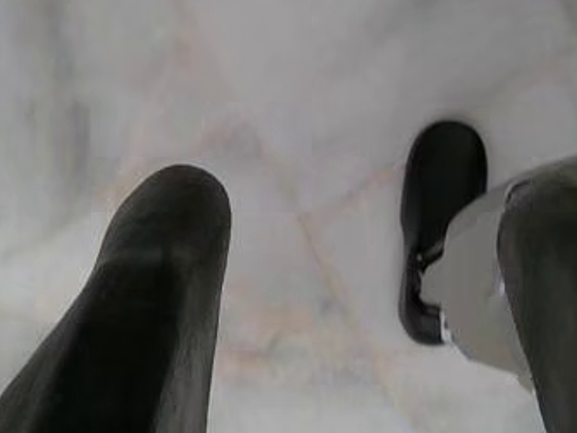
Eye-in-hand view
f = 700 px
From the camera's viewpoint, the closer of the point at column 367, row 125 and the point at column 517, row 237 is the point at column 517, row 237.
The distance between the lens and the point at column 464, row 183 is 23.3 inches.
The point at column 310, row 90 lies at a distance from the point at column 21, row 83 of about 10.7 inches.
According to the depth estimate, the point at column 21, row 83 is 26.1 inches from the camera.
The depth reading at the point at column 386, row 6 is 24.0 inches.
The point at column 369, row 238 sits 25.1 inches from the camera.
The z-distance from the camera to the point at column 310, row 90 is 24.7 inches.
